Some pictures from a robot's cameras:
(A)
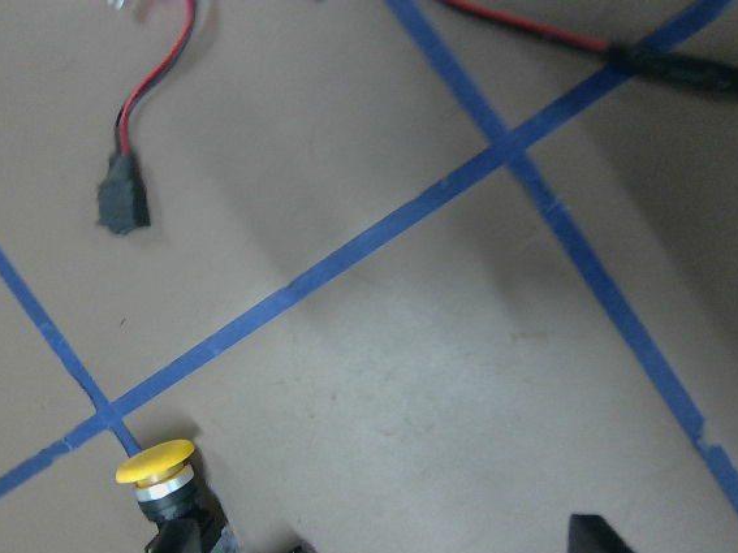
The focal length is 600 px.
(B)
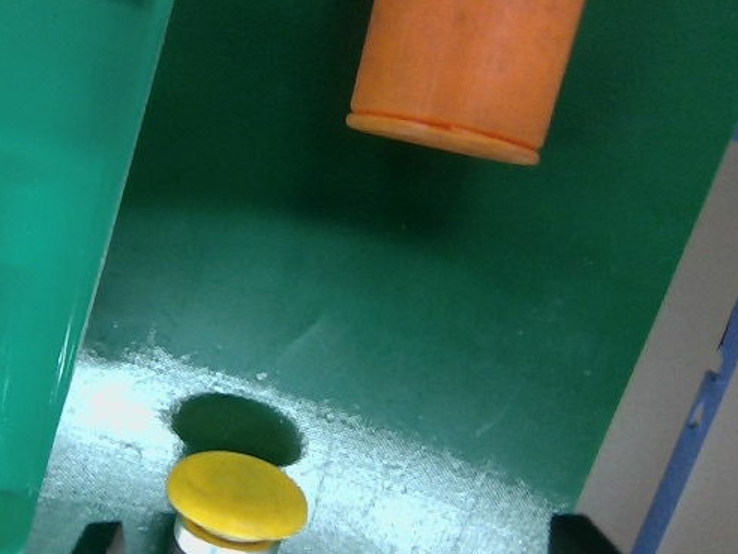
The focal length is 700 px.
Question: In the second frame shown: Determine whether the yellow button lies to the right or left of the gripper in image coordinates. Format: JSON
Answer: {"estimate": "left"}

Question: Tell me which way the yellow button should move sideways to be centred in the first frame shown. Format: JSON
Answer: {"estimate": "right"}

